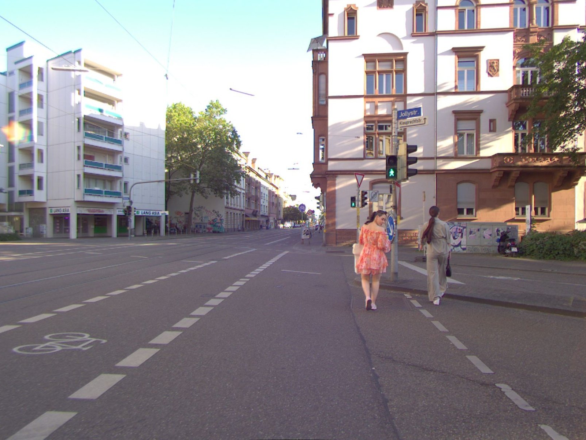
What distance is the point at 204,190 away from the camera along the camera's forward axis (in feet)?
203

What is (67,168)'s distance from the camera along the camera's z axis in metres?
36.8

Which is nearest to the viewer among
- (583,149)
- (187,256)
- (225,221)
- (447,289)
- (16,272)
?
(447,289)

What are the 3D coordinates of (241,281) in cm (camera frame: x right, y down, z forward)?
(-123, 141, 864)

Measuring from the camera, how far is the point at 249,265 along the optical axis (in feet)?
38.8

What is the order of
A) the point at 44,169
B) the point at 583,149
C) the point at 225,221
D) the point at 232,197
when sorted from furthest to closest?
the point at 232,197 > the point at 225,221 > the point at 44,169 > the point at 583,149

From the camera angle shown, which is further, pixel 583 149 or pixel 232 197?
pixel 232 197

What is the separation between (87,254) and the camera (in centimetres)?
1555

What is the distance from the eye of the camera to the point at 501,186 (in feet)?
76.0

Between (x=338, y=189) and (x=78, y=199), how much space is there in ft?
93.1

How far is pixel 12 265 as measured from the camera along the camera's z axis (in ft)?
39.1

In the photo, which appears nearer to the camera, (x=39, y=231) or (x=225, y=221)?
(x=39, y=231)

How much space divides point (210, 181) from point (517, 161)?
39105 millimetres

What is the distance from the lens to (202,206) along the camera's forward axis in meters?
61.8

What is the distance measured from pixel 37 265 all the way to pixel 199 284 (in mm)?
7285

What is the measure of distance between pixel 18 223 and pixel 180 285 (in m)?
43.8

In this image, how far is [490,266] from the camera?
1327cm

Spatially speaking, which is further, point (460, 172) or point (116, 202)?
point (116, 202)

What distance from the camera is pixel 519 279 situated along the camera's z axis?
9660 mm

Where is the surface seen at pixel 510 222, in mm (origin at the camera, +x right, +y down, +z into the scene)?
(11828, 141, 19609)

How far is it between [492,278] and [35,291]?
436 inches

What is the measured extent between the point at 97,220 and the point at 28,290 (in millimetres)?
49677

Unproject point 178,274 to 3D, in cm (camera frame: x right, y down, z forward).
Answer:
(-304, 140, 962)
